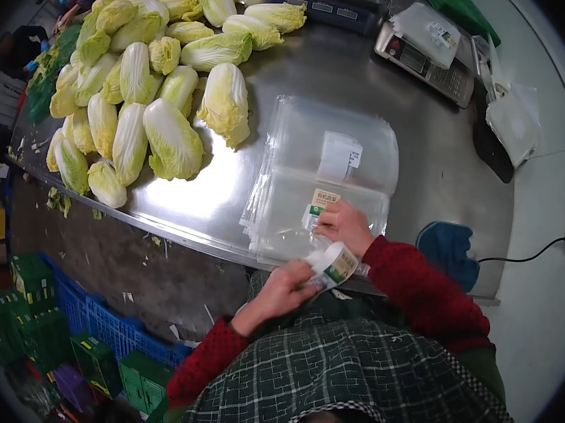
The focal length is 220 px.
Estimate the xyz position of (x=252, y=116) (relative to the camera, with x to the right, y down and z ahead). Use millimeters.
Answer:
(-68, -222, 468)

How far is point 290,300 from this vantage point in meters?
0.323

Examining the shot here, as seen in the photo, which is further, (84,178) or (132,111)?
(84,178)

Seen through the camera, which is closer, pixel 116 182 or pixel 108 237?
pixel 116 182

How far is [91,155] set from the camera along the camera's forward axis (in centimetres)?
47.7

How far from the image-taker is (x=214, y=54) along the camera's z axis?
15.70 inches

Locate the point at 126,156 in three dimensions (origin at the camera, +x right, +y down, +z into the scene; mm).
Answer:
(-351, -126, 386)

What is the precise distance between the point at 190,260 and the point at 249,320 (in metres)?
1.049

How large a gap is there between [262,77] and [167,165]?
0.323 metres

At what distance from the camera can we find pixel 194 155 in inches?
16.54

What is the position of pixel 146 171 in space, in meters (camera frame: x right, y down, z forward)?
(-0.357, -0.105, 0.483)

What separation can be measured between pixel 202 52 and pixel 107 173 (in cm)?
38.9

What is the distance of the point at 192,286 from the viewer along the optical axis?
122.3 cm

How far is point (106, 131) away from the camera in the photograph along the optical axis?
39.0cm

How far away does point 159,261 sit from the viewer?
47.88 inches

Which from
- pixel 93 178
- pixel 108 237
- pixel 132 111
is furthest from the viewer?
pixel 108 237

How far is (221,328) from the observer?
1.009 feet

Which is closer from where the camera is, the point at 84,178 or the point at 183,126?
the point at 183,126

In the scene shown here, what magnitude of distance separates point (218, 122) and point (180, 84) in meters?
0.163

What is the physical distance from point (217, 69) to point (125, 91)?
0.226 m

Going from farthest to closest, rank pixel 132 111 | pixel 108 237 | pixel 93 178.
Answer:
pixel 108 237 > pixel 93 178 > pixel 132 111

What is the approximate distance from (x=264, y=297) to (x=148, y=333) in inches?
55.92

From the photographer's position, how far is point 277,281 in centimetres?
33.0
